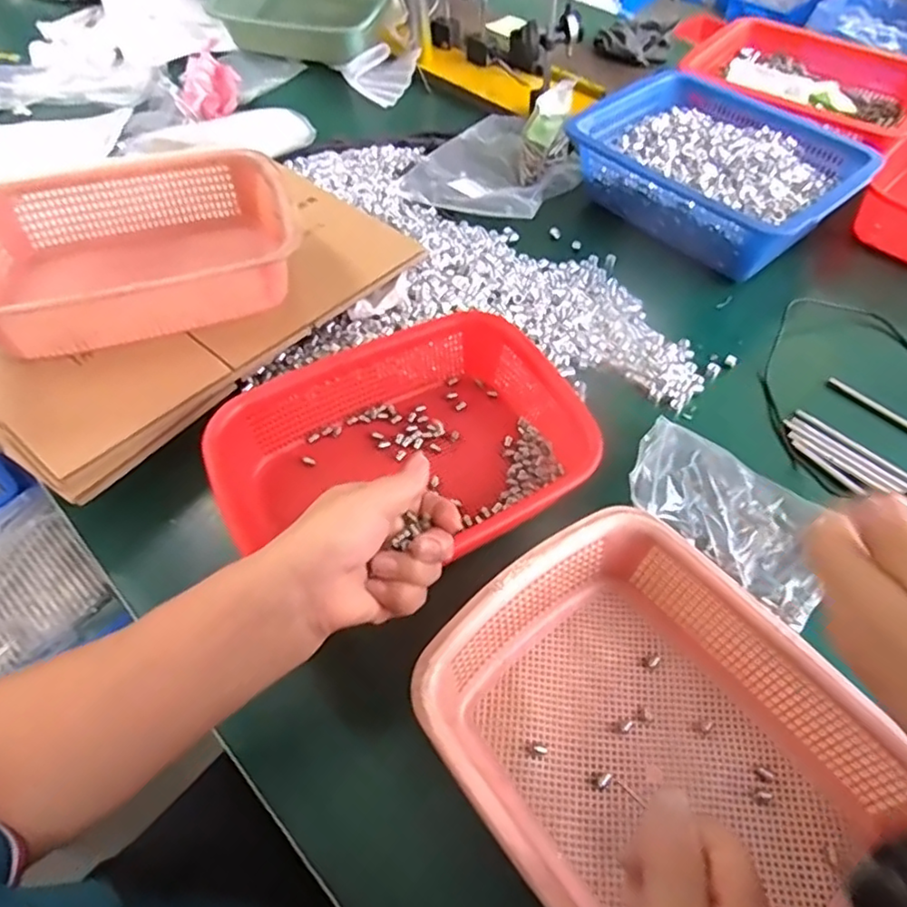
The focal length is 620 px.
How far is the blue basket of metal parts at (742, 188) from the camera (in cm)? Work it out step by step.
Endpoints: (587, 109), (818, 224)
Physical span ≈ 32.7 cm
Span in the image = √((818 - 587)² + (224 - 109)²) = 258 px
Depth = focal length × physical span / span in the image = 620 × 32.7 / 258 = 78.6 cm
